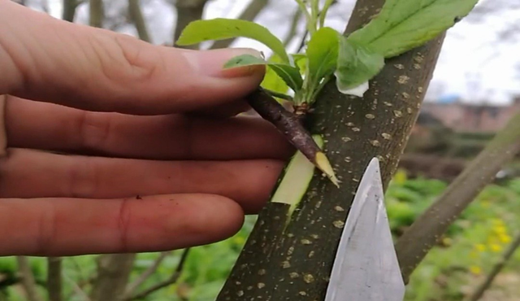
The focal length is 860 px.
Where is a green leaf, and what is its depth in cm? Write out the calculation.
Position in the image: (231, 32)
Edge pixels: (184, 28), (283, 43)
Size in the image = √((283 − 184)² + (43 − 28)²) = 100 px
True size ≈ 3.6 cm
Depth = focal length × true size ÷ size in the image = 860 × 3.6 ÷ 100 = 31.0 cm
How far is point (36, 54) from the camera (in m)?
0.316
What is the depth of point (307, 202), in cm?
29.7
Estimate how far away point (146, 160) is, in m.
0.401
